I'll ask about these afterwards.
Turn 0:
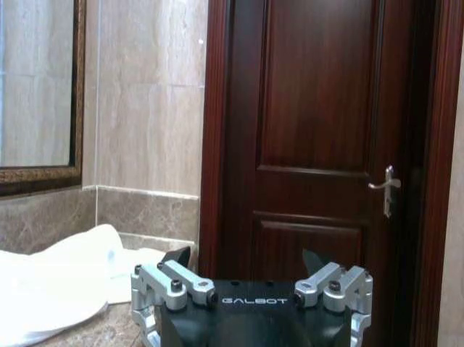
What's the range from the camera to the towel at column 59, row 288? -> 43.6 cm.
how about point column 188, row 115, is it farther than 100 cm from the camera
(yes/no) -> No.
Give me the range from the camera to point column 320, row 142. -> 89.5 cm.
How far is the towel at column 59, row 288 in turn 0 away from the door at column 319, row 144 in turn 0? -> 82.9 cm.
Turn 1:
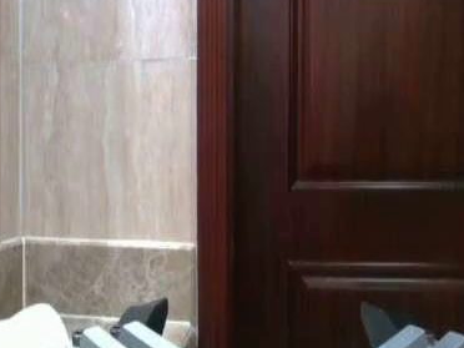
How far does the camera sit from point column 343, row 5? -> 89.6 cm.
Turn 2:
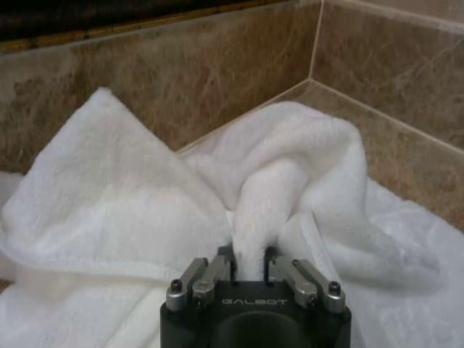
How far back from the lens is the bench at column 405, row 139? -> 38.1 cm.
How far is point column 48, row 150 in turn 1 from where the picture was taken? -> 86.2 cm.
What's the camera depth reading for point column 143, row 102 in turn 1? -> 85.3 cm.
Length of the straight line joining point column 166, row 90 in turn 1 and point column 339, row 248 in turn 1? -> 45.7 cm.
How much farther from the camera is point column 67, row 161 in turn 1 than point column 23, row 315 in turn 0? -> 48.4 cm.
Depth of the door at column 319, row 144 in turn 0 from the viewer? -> 89.5 cm.
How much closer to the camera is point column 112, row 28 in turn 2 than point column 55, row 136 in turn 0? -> 62.5 cm.
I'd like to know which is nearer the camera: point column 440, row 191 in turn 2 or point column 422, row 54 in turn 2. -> Point column 440, row 191 in turn 2.
